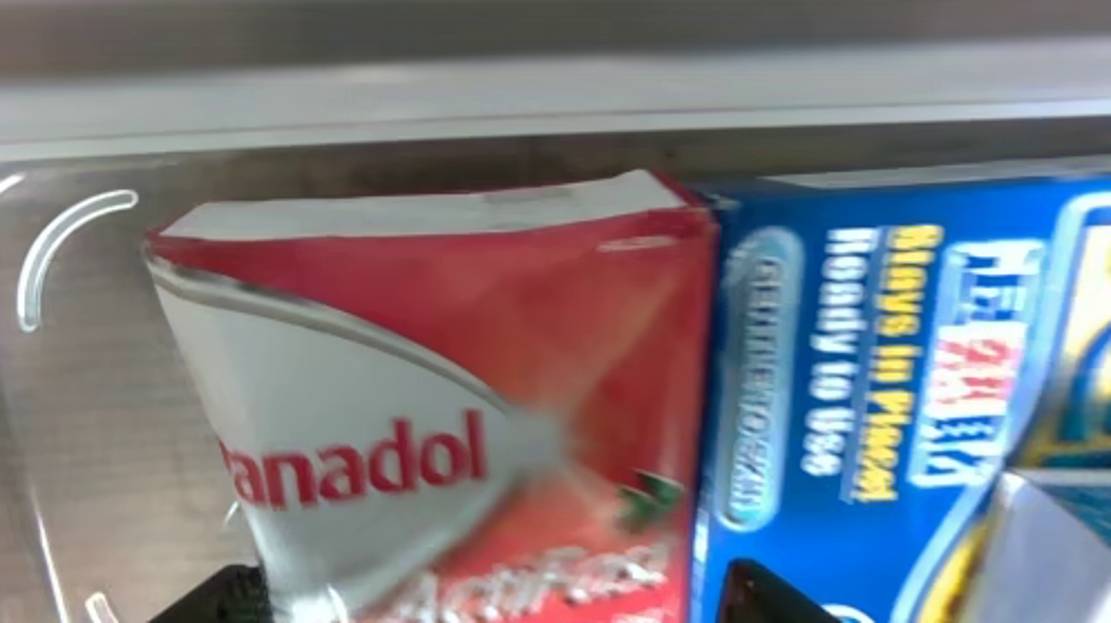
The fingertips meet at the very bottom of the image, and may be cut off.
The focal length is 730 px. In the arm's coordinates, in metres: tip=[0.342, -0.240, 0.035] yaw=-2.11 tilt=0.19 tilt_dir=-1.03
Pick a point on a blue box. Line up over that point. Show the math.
Blue box: at (948, 315)
Where the gripper would land: (465, 600)
Gap right in the image ~ 0.066 m
Gap up in the image ~ 0.035 m
Image right, in the arm's axes = (cos(yaw), sin(yaw)) = (cos(-2.11), sin(-2.11)) = (-0.513, -0.858)
Image up, in the arm's axes = (-sin(yaw), cos(yaw)) = (0.858, -0.513)
Move = gap right * image right + gap up * image up = 0.066 * (-0.513, -0.858) + 0.035 * (0.858, -0.513) = (-0.004, -0.075) m
Goal = tip + move = (0.342, -0.240) + (-0.004, -0.075) = (0.338, -0.315) m
Distance to move = sqrt((-0.004)**2 + (-0.075)**2) = 0.075 m
Lined up before moving (within 0.02 m)? 0.075 >= 0.02, so no
